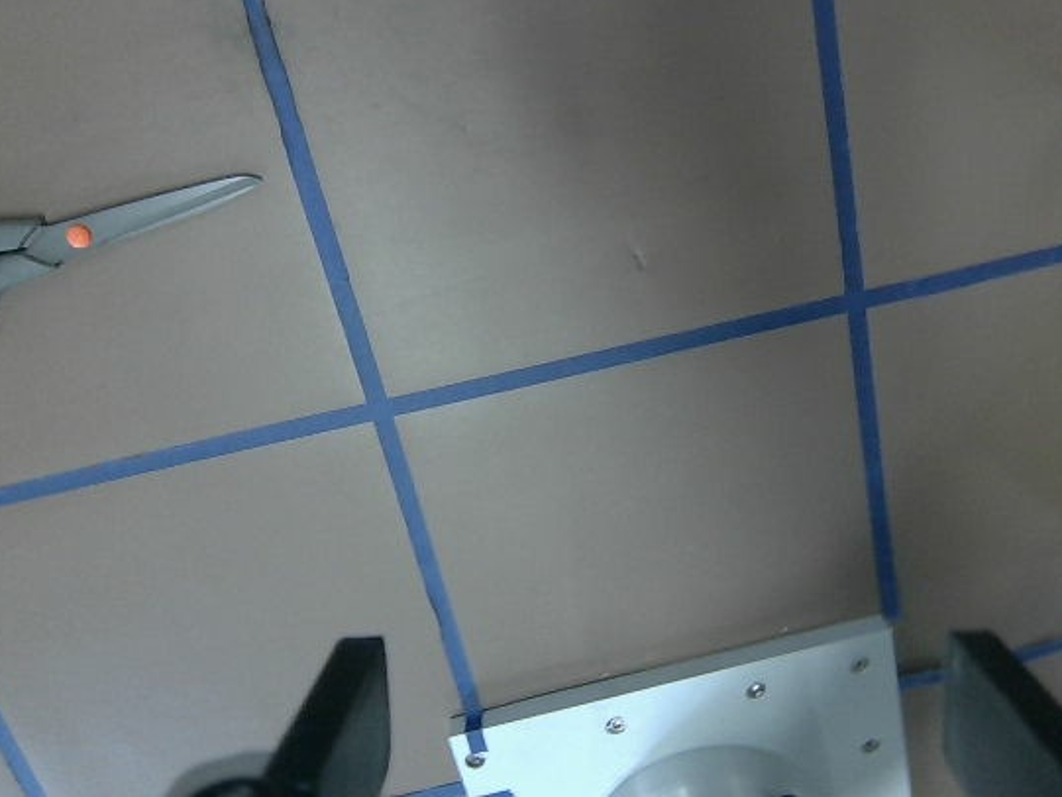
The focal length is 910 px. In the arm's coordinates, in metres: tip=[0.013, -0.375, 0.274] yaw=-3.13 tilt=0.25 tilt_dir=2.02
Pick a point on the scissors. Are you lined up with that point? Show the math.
Scissors: at (0, 256)
Where the gripper would land: (550, 258)
Error right in the image ≈ -0.240 m
Error up in the image ≈ 0.013 m
Image right, in the arm's axes = (cos(yaw), sin(yaw)) = (cos(-3.13), sin(-3.13)) = (-1.000, -0.012)
Image up, in the arm's axes = (-sin(yaw), cos(yaw)) = (0.012, -1.000)
Move = error right * image right + error up * image up = -0.240 * (-1.000, -0.012) + 0.013 * (0.012, -1.000) = (0.240, -0.010) m
New position = tip + move = (0.013, -0.375) + (0.240, -0.010) = (0.253, -0.385) m
Length of the move = sqrt(0.240^2 + (-0.010)^2) = 0.240 m
Lined up (within 0.02 m)? 0.240 >= 0.02, so no
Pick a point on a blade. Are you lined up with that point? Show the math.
Blade: at (57, 242)
Where the gripper would land: (550, 258)
Error right in the image ≈ -0.216 m
Error up in the image ≈ 0.017 m
Image right, in the arm's axes = (cos(yaw), sin(yaw)) = (cos(-3.13), sin(-3.13)) = (-1.000, -0.012)
Image up, in the arm's axes = (-sin(yaw), cos(yaw)) = (0.012, -1.000)
Move = error right * image right + error up * image up = -0.216 * (-1.000, -0.012) + 0.017 * (0.012, -1.000) = (0.216, -0.014) m
New position = tip + move = (0.013, -0.375) + (0.216, -0.014) = (0.229, -0.389) m
Length of the move = sqrt(0.216^2 + (-0.014)^2) = 0.216 m
Lined up (within 0.02 m)? 0.216 >= 0.02, so no
